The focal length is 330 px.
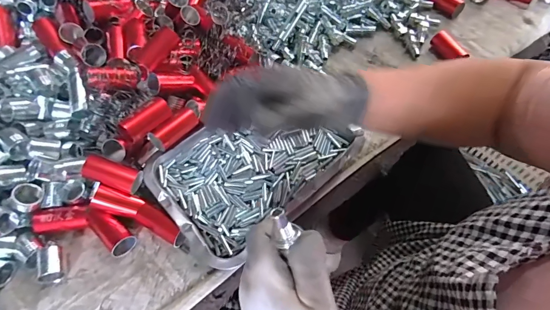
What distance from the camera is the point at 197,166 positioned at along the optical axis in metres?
0.432

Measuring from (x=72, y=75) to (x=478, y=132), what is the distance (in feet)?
1.660

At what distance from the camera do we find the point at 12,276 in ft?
1.247

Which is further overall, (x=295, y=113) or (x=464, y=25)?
(x=464, y=25)

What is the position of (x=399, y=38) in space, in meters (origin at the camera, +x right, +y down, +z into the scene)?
(0.217, -0.204, 0.583)

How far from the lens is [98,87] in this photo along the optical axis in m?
0.458

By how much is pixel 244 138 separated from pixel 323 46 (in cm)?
22.6

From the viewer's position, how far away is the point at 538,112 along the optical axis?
12.28 inches

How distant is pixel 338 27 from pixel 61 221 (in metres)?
0.508

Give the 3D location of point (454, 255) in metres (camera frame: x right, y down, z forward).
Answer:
(0.148, 0.083, 0.274)

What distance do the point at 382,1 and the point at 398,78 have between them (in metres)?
0.318

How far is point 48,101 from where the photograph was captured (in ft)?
1.476

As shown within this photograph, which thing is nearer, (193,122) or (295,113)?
(295,113)

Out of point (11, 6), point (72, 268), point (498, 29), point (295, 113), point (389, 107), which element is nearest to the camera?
point (295, 113)

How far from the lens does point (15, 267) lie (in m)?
0.382

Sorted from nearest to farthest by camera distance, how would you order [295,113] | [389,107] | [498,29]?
1. [295,113]
2. [389,107]
3. [498,29]

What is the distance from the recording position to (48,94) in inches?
18.00

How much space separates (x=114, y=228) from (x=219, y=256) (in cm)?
12.8

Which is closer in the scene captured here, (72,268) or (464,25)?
(72,268)

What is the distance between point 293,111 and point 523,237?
192 millimetres

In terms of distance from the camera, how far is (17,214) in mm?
375

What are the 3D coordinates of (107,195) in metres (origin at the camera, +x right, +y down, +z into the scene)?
(-0.197, 0.047, 0.393)

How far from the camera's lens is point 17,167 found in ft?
1.348
